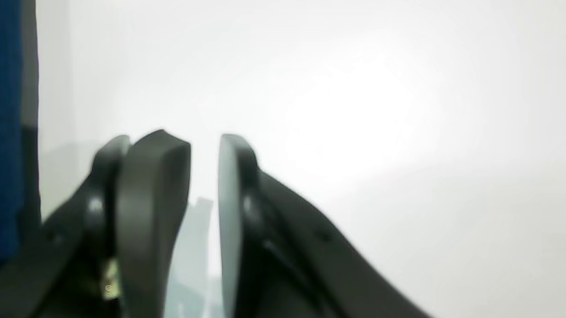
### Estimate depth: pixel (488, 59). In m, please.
About 0.162 metres.

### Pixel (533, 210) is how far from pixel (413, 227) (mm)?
About 36 millimetres.

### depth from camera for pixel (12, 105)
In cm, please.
About 15.5 centimetres.

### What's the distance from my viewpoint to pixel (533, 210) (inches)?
About 6.2 inches.

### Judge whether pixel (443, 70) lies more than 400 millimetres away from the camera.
No.

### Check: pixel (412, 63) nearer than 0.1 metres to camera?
No.

